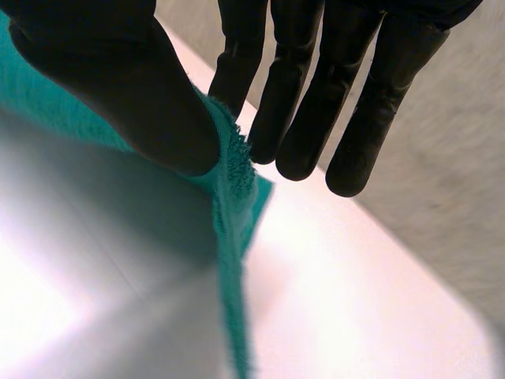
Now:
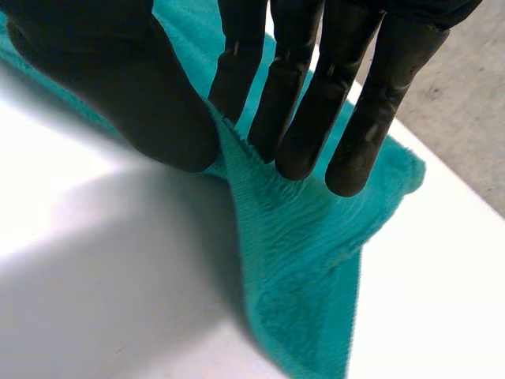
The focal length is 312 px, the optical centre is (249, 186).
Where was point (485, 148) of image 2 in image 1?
[392, 193]
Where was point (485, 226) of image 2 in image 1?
[391, 258]
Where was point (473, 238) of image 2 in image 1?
[376, 270]
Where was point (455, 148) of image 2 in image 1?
[371, 193]
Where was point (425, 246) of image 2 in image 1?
[329, 282]
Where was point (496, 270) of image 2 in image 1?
[393, 295]
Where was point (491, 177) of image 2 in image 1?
[399, 216]
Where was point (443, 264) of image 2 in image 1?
[343, 296]
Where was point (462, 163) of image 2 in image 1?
[377, 205]
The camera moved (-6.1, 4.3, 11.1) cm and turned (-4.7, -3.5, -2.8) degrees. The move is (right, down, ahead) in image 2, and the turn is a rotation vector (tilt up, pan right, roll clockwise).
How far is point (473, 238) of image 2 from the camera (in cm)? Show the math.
In image 1: (376, 270)
Lens distortion: small
Corrected for the turn = (376, 270) rotated by (4.7, 3.5, 2.8) degrees = (392, 251)
Parallax in x = 392 − 473 = -81 px
Pixels from centre = 392 − 249 = 143 px
Depth = (focal length × move right − pixels from centre × move ahead) ÷ parallax = (312 × (-6.1) − 143 × 11.1) ÷ (-81) = (-1903.2 − 1587.3) ÷ (-81) = -3490.5 ÷ (-81) = 43.1 cm
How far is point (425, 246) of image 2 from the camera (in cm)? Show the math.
In image 1: (329, 282)
Lens distortion: small
Corrected for the turn = (329, 282) rotated by (4.7, 3.5, 2.8) degrees = (343, 260)
Parallax in x = 343 − 425 = -82 px
Pixels from centre = 343 − 249 = 94 px
Depth = (focal length × move right − pixels from centre × move ahead) ÷ parallax = (312 × (-6.1) − 94 × 11.1) ÷ (-82) = (-1903.2 − 1043.4) ÷ (-82) = -2946.6 ÷ (-82) = 35.9 cm
